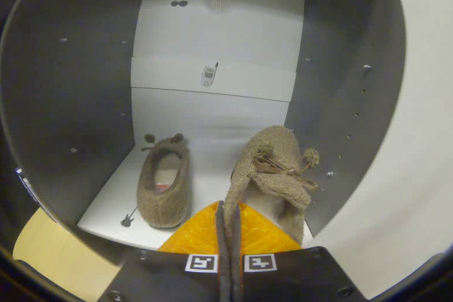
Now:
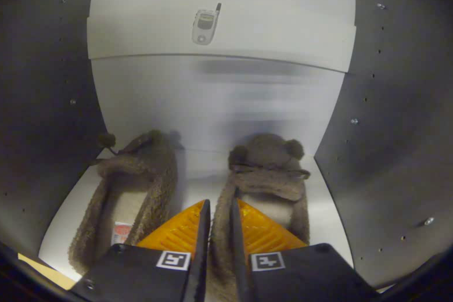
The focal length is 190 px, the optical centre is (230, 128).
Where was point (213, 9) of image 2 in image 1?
[213, 65]
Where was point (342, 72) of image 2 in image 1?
[287, 102]
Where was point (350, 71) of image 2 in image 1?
[292, 101]
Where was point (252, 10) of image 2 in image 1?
[235, 67]
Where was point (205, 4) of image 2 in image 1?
[209, 62]
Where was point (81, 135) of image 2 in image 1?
[121, 136]
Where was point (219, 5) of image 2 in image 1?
[217, 63]
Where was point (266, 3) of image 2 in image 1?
[243, 63]
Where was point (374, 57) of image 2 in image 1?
[303, 92]
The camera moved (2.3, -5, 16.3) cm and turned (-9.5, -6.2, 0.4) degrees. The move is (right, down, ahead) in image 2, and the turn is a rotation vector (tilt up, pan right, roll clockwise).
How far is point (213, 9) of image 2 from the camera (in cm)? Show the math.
Same point in image 1: (213, 65)
Lens distortion: too large to triangulate
Depth ≈ 17.2 cm
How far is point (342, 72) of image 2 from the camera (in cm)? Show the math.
Same point in image 1: (287, 102)
Lens distortion: too large to triangulate
Depth ≈ 20.9 cm
